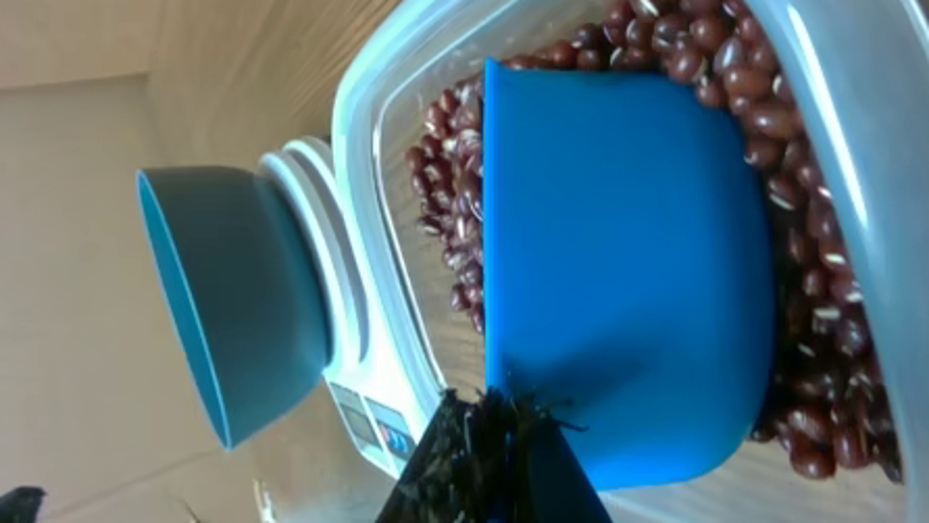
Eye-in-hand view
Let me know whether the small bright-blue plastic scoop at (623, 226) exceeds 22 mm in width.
Yes.
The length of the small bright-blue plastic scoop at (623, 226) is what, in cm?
About 6.8 cm.
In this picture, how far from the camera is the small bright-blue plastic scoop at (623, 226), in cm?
About 10.4 cm.
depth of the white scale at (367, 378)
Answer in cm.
About 39.5 cm.
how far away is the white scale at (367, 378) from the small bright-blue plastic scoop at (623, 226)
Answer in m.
About 0.325 m.
